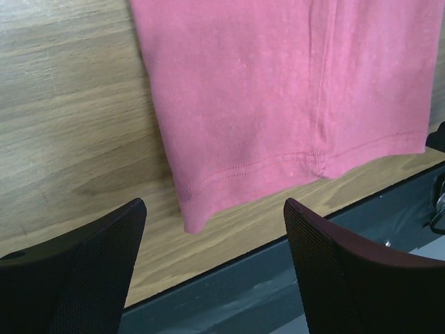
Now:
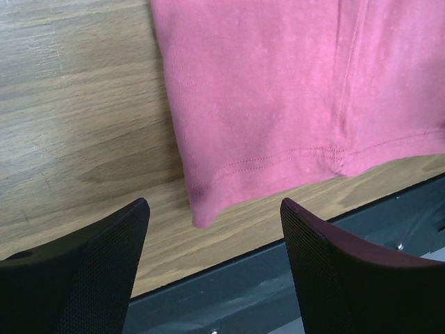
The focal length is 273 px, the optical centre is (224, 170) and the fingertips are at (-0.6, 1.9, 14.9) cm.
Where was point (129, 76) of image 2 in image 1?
[119, 94]
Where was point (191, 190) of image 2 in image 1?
[181, 197]
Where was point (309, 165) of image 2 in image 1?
[292, 170]
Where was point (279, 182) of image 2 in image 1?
[265, 187]
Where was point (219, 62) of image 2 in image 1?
[201, 78]
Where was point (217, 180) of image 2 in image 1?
[206, 187]
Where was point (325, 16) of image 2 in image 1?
[297, 32]
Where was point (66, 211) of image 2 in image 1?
[63, 224]
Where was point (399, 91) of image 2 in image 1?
[372, 96]
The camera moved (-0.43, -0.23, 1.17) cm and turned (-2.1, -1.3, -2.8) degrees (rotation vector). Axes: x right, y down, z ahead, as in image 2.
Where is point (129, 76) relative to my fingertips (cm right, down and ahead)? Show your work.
Match in image 1: (119, 94)
Lens distortion: small
Corrected for the turn = (119, 94) rotated by (2.1, 1.3, 2.8) degrees = (129, 79)
Disparity in y = 79 - 76 = 3 px, too small to triangulate
Depth ≈ 14.7 cm
Right of the camera = (x - centre x) · depth / focal length = (129 - 224) · 14.7 / 273 = -5.1 cm
Down from the camera = (y - centre y) · depth / focal length = (76 - 170) · 14.7 / 273 = -5.1 cm
Offset = (right, down, depth) - fingertips = (-5.1, -5.1, 14.7) - (-0.6, 1.9, 14.9) = (-4.5, -7.0, -0.2) cm
Would the fingertips close on that exact spot? no
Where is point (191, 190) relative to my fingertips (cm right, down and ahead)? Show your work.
Match in image 1: (181, 197)
Lens distortion: small
Corrected for the turn = (181, 197) rotated by (2.1, 1.3, 2.8) degrees = (186, 185)
Disparity in x = 186 - 191 = -5 px, too small to triangulate
Depth ≈ 18.1 cm
Right of the camera = (x - centre x) · depth / focal length = (191 - 224) · 18.1 / 273 = -2.2 cm
Down from the camera = (y - centre y) · depth / focal length = (190 - 170) · 18.1 / 273 = 1.3 cm
Offset = (right, down, depth) - fingertips = (-2.2, 1.3, 18.1) - (-0.6, 1.9, 14.9) = (-1.6, -0.6, 3.2) cm
Would the fingertips close on that exact spot? no
